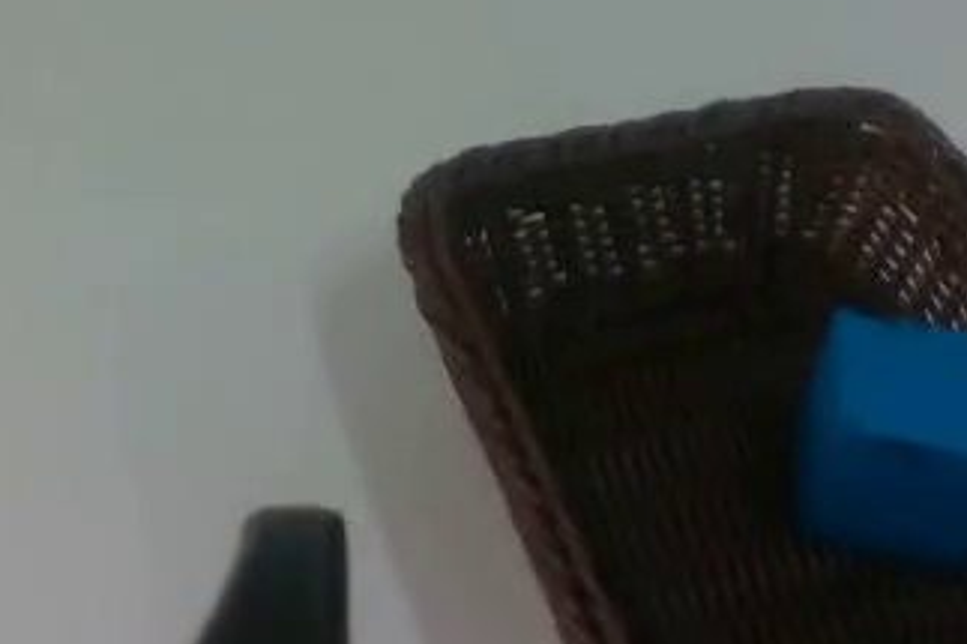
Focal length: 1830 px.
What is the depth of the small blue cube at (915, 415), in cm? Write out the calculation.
Actual size ≈ 6.8 cm
Edges: (889, 552), (933, 329)
Size in the image = √((933 - 889)² + (552 - 329)²) = 227 px
Depth = focal length · actual size / size in the image = 1830 · 6.8 / 227 = 54.8 cm
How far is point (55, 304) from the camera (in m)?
0.660
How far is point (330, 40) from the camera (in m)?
0.777
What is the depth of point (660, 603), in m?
0.553
